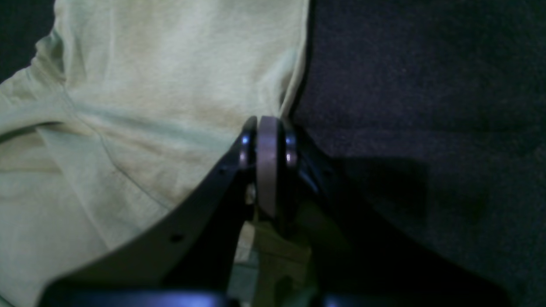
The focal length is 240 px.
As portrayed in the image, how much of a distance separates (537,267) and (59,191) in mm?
284

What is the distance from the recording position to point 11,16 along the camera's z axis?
0.191 meters

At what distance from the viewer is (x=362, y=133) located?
0.121 meters

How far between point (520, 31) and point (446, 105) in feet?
0.133

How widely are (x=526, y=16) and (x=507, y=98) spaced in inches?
1.37

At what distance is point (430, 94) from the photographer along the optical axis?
11.1cm

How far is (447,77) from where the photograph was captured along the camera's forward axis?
0.355 feet

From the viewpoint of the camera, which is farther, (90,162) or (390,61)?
(90,162)

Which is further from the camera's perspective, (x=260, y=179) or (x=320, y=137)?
(x=320, y=137)

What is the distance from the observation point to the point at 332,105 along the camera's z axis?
0.124 meters

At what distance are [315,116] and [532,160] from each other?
96mm

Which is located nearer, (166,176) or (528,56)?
(528,56)

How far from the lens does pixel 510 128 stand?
10.3 cm

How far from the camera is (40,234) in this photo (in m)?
0.181

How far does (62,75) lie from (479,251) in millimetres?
264

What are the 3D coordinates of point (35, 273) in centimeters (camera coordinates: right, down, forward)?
(-18.5, 9.3, 18.4)

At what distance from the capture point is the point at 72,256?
0.572 ft

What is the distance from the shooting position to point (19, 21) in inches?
7.42

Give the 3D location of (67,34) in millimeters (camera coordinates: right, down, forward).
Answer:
(-134, -78, 155)

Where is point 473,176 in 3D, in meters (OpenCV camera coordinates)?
(0.091, 0.011, 0.108)

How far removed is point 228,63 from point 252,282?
4.72 inches
